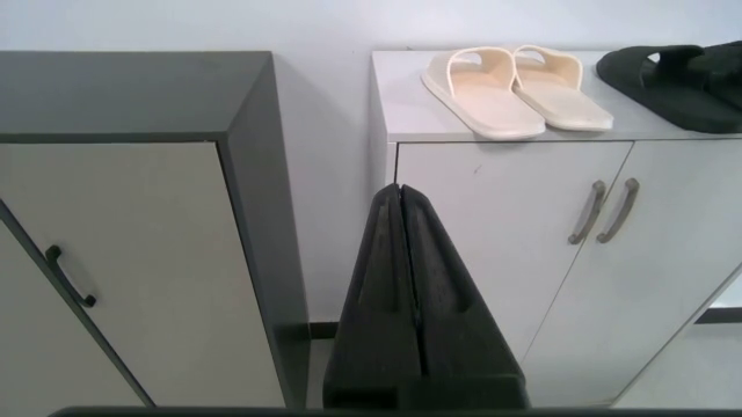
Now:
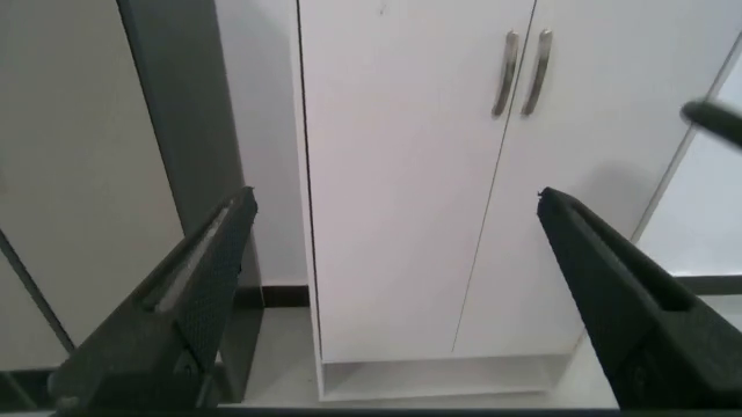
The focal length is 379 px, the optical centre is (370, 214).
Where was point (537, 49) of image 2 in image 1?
[623, 191]
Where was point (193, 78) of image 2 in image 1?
[264, 182]
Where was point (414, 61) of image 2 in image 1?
[500, 206]
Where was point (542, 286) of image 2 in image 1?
[589, 360]
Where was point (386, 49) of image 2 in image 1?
[474, 198]
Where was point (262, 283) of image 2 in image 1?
[309, 320]
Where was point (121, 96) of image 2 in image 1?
[208, 231]
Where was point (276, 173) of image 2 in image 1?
[328, 233]
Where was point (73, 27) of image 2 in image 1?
[167, 178]
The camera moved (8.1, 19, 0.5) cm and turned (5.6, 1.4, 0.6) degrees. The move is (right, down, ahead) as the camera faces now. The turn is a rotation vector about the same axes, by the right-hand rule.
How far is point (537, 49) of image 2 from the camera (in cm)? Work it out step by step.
In image 1: (623, 191)
Lens distortion: small
Corrected for the turn = (623, 191) rotated by (-5.6, -1.4, -0.6) degrees = (609, 226)
Shift in y = 226 - 49 = 177 px
Pixels from centre = 226 - 214 = 12 px
Depth = (focal length · move down - pixels from centre · move ahead) / shift = (379 · 19 - 12 · 0.5) / 177 = (7201 - 6) / 177 = 7195 / 177 = 40.6 cm
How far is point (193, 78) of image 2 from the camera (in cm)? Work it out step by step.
In image 1: (264, 182)
Lens distortion: small
Corrected for the turn = (264, 182) rotated by (-5.6, -1.4, -0.6) degrees = (254, 220)
Shift in y = 220 - 78 = 142 px
Pixels from centre = 220 - 214 = 6 px
Depth = (focal length · move down - pixels from centre · move ahead) / shift = (379 · 19 - 6 · 0.5) / 142 = (7201 - 3) / 142 = 7198 / 142 = 50.7 cm
